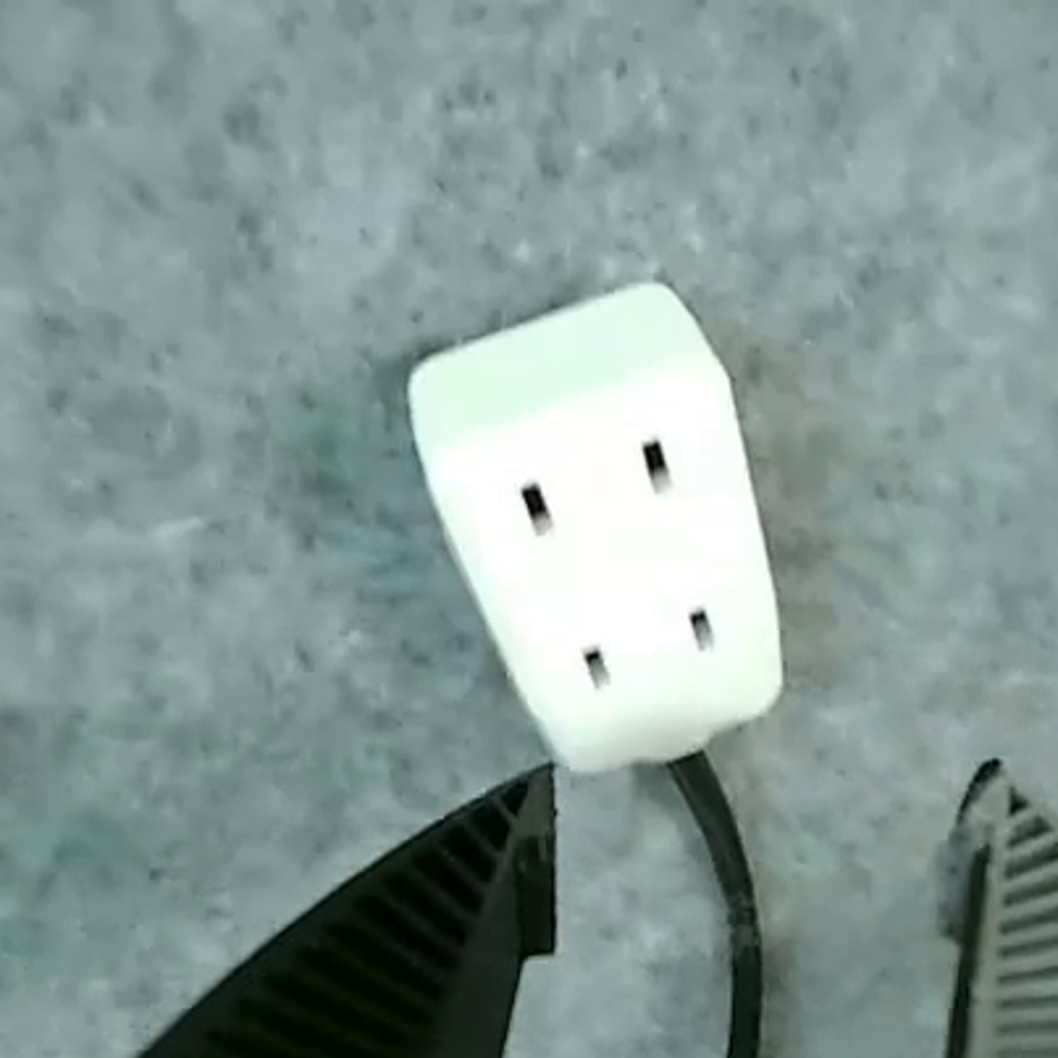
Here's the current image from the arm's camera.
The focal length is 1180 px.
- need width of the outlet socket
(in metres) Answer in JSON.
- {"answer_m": 0.029}
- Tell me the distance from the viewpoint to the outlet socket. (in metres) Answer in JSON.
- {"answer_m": 0.112}
